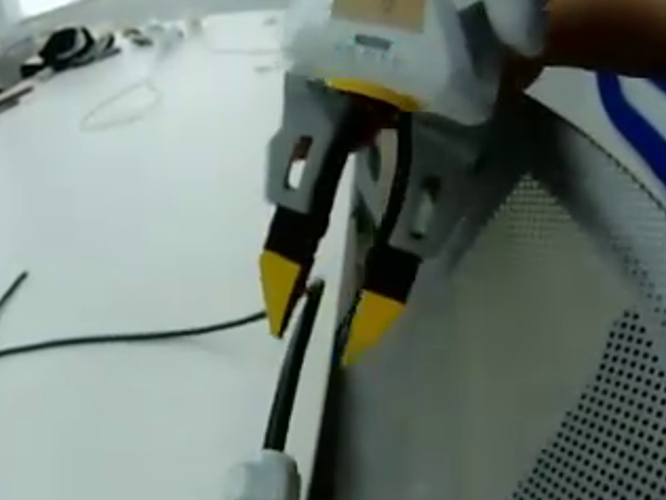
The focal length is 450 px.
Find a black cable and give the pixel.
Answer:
(294, 366)

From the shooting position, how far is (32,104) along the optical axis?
97.1 cm

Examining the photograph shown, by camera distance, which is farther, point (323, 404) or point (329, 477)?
point (323, 404)

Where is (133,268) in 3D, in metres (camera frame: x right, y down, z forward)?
(-0.203, 0.016, 0.424)

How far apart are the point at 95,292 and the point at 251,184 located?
0.232 m

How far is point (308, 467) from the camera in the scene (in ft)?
0.890

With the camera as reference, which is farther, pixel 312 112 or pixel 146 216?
pixel 146 216

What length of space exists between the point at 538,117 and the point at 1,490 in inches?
16.84

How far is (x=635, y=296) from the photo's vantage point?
0.462 ft

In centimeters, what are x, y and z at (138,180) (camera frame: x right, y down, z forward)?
(-26.4, -10.3, 56.9)

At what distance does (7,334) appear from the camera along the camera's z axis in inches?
13.89

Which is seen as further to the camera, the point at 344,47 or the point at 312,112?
the point at 312,112

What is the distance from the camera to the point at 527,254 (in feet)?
0.674

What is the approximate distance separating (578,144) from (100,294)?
1.365 ft

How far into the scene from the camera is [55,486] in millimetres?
242

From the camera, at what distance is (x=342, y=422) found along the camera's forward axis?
0.983 ft

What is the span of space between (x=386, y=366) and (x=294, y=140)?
18.3 cm

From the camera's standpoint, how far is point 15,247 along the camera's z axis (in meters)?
0.463
